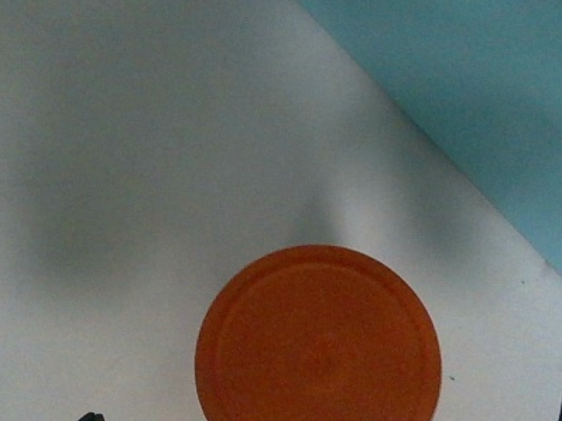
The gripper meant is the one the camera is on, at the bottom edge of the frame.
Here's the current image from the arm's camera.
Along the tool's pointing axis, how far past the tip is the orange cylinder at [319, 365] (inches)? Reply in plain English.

The orange cylinder at [319, 365] lies ahead of the gripper tips, along the gripper axis, by 0.3 in.

